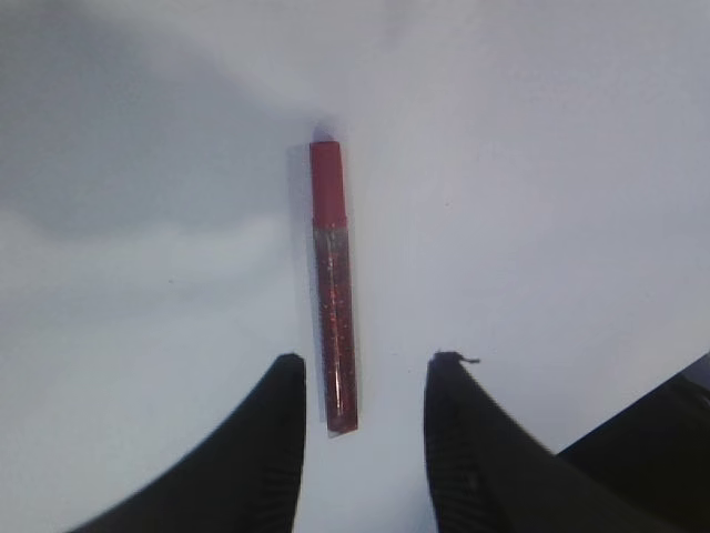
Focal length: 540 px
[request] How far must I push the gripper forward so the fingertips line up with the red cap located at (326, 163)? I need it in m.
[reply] approximately 0.107 meters
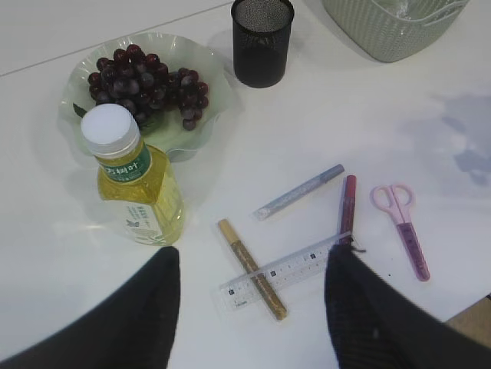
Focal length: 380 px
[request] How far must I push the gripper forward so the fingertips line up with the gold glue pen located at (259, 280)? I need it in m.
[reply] approximately 0.250 meters
